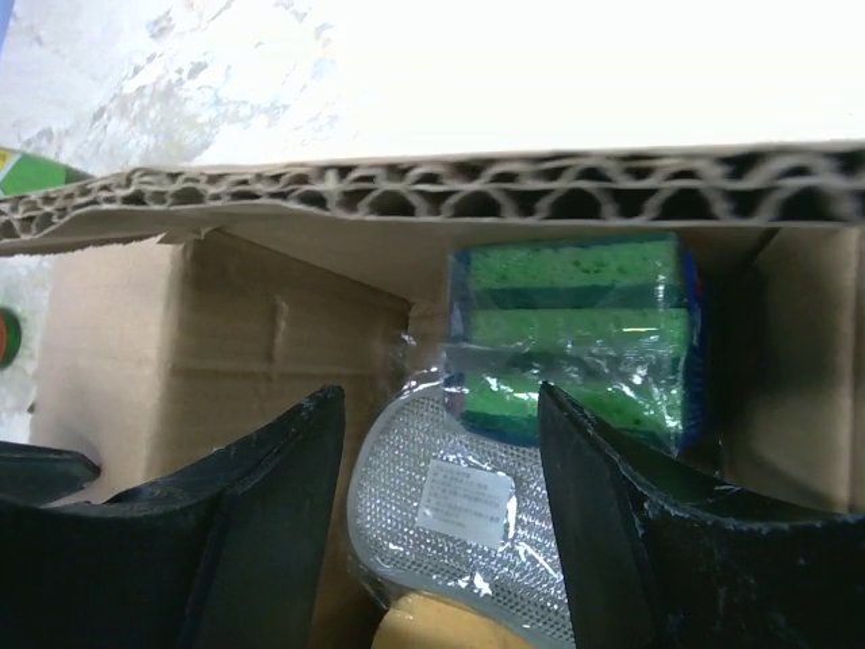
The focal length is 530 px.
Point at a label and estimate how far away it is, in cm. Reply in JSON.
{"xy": [464, 500], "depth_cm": 23.4}
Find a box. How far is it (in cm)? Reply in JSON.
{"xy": [287, 280], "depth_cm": 22.0}
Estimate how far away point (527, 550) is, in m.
0.220
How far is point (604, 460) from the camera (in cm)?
9.2
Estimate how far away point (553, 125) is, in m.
0.319
